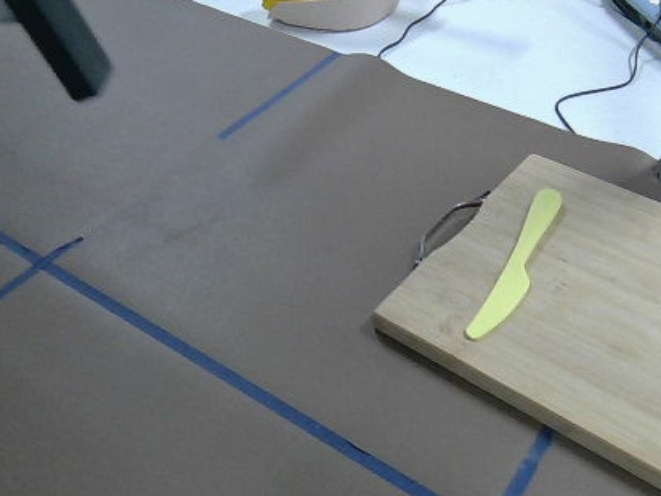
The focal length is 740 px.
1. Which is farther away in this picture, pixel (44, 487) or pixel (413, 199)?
pixel (413, 199)
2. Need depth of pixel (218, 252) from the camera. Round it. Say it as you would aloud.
twenty-four inches
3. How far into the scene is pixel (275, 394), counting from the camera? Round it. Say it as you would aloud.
twenty inches
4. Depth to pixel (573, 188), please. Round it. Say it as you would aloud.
twenty-four inches
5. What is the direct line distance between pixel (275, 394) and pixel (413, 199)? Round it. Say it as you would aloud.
nine inches
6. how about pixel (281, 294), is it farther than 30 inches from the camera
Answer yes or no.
no
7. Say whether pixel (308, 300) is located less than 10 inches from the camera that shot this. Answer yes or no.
no
